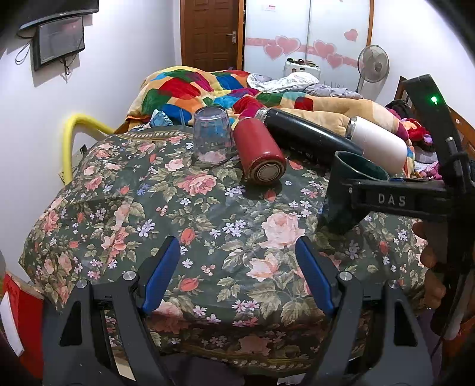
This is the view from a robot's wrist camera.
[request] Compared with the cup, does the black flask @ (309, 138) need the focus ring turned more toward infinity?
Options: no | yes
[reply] yes
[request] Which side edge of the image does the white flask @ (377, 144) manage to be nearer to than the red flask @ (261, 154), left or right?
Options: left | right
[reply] right
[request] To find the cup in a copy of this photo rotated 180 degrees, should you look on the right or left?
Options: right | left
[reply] left
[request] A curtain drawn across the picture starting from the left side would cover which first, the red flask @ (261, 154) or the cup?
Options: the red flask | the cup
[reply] the red flask
